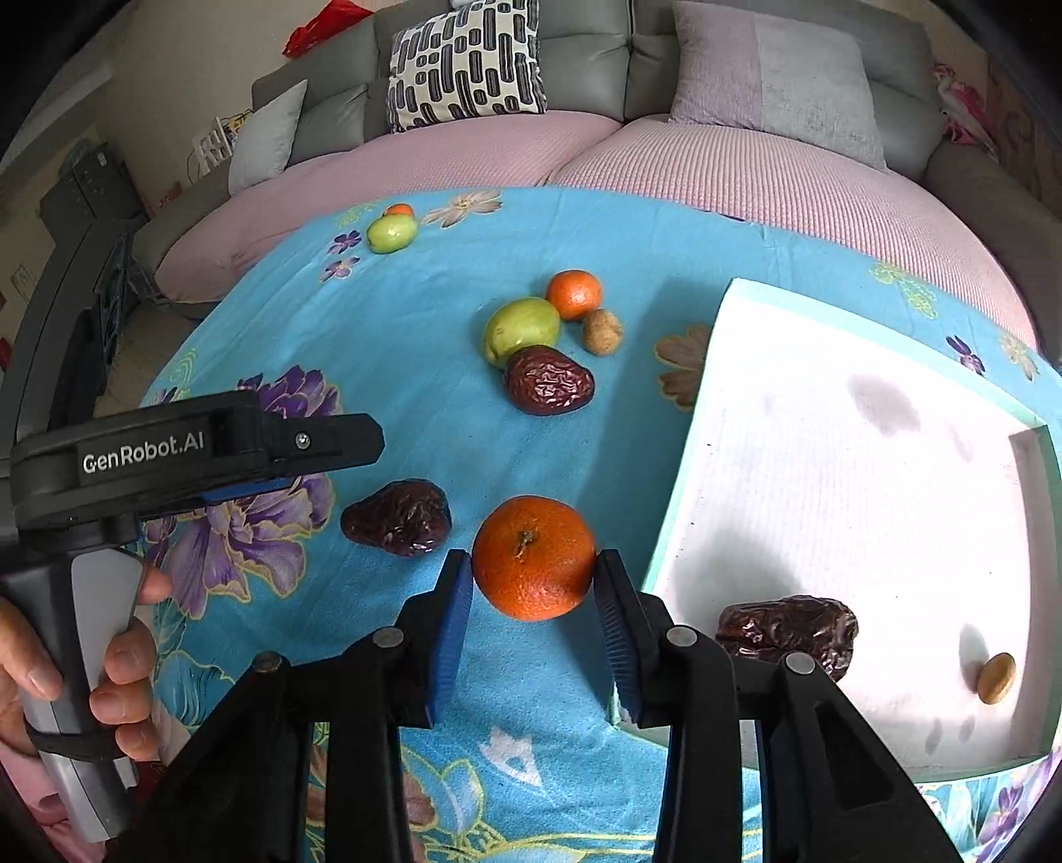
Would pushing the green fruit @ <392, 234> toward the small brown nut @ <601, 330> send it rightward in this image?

Yes

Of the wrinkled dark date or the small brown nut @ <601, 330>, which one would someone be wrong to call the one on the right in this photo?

The wrinkled dark date

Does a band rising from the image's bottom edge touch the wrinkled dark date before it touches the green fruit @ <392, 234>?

Yes

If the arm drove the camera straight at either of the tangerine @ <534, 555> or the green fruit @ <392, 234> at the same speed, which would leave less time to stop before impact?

The tangerine

